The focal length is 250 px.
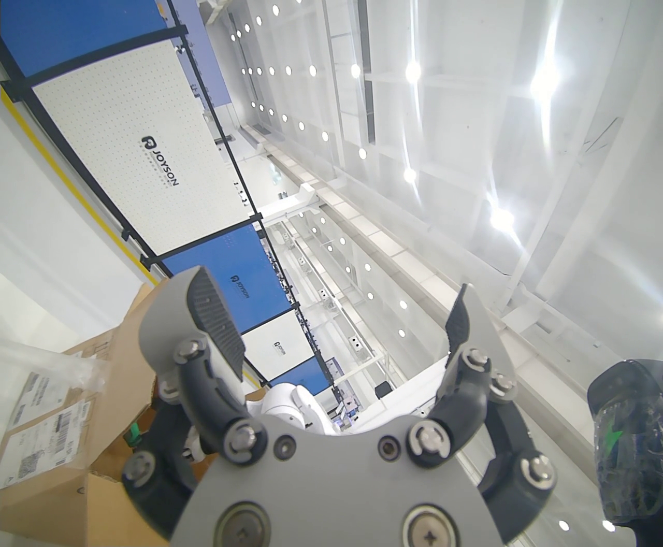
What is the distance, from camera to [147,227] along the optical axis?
2.18 m

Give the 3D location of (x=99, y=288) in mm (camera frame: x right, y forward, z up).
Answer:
(-1587, 1567, -95)

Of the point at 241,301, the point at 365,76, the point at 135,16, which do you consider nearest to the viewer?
the point at 135,16

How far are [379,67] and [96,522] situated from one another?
10166 millimetres

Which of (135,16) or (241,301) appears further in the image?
(241,301)

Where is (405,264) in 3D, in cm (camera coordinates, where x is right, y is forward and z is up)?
(253.0, 925.9, 35.6)

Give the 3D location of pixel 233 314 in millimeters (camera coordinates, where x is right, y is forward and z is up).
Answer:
(-1372, 3234, -530)

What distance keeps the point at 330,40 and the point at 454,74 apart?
18.517 feet

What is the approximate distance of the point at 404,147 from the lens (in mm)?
8352

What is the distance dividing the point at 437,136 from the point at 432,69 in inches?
65.27

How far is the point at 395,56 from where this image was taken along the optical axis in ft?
22.71

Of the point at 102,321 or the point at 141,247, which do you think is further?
the point at 141,247

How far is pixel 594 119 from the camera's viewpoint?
375.1 cm

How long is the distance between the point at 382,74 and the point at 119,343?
32.342 feet

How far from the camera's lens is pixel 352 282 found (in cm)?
1267.3

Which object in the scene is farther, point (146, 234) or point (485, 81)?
point (485, 81)

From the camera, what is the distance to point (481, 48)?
4.89 meters

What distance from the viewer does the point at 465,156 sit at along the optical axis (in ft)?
21.46

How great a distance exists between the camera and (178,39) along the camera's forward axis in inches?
62.25

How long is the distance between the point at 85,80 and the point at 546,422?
10.17 meters

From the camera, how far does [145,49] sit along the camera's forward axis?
151.8cm

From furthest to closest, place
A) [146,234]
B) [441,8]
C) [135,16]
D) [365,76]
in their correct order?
1. [365,76]
2. [441,8]
3. [146,234]
4. [135,16]

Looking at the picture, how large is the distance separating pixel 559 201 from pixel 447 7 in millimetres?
4955
